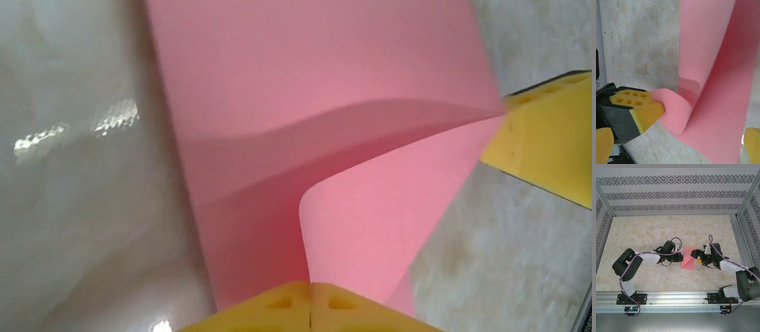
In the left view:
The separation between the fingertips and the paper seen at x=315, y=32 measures 9.5cm.
